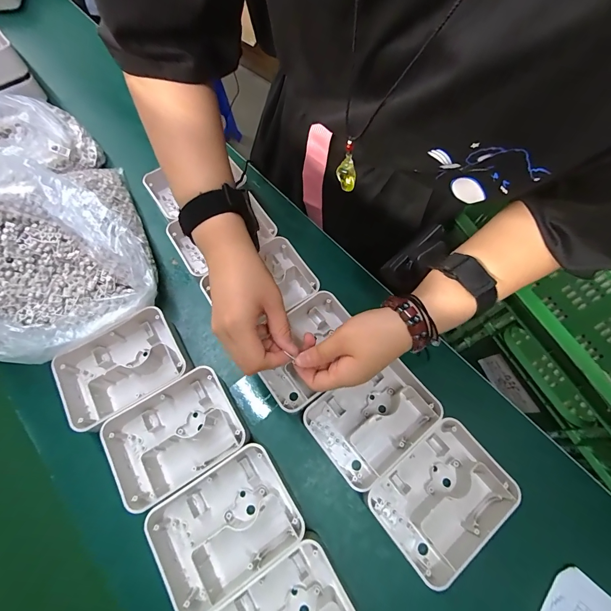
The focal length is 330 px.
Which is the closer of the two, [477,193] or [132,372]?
[477,193]

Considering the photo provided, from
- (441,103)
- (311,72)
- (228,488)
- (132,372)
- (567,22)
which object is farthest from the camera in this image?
(132,372)

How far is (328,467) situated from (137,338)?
10.90 inches

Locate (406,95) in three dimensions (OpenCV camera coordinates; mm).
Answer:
(59, -123, 191)

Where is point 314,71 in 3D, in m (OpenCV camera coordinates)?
(0.007, -0.180, 0.252)

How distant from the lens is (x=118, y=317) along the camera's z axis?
371 millimetres

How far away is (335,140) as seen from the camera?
34.4 cm

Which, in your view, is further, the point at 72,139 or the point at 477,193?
the point at 72,139

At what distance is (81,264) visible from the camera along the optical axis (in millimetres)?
416

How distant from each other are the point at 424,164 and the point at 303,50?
0.12m

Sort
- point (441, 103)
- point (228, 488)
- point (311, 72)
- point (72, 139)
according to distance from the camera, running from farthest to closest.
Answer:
point (72, 139) > point (228, 488) > point (311, 72) > point (441, 103)

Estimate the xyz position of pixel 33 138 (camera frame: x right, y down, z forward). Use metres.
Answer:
(-0.401, -0.246, 0.482)

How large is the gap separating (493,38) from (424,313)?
0.560ft

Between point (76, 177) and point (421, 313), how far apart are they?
1.595 ft

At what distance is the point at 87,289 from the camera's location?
40.7 centimetres

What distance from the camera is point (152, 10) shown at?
8.82 inches

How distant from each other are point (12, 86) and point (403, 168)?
655 mm

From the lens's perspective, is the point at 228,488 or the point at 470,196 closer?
the point at 470,196

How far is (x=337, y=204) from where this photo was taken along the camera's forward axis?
0.41m

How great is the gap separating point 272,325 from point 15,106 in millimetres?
564

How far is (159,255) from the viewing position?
1.506 ft

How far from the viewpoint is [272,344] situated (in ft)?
0.99

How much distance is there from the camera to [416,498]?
13.55 inches
